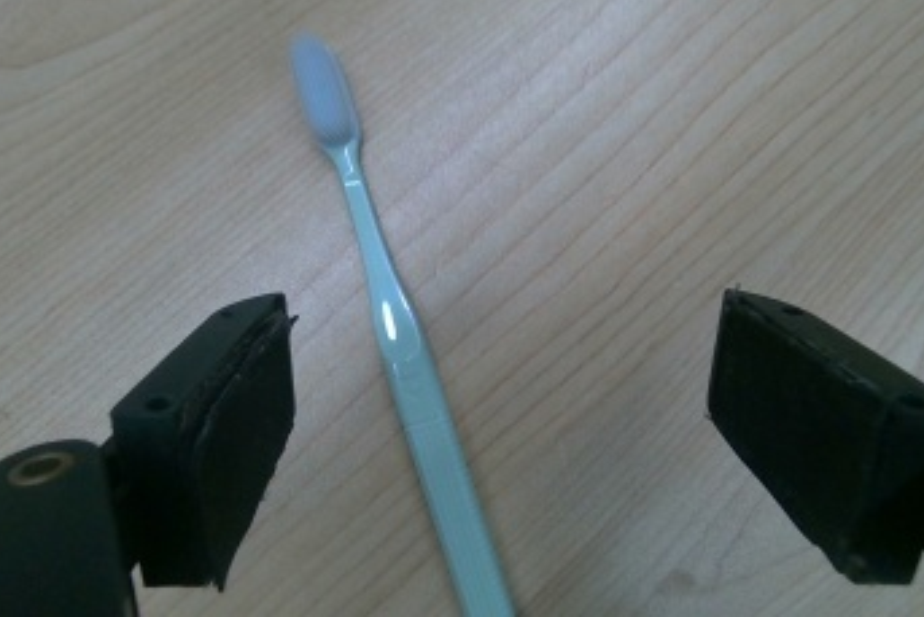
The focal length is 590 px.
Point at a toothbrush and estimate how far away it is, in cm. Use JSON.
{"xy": [321, 82], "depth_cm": 15.4}
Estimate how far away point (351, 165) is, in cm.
15.8
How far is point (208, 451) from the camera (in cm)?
6.9
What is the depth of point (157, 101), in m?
0.16
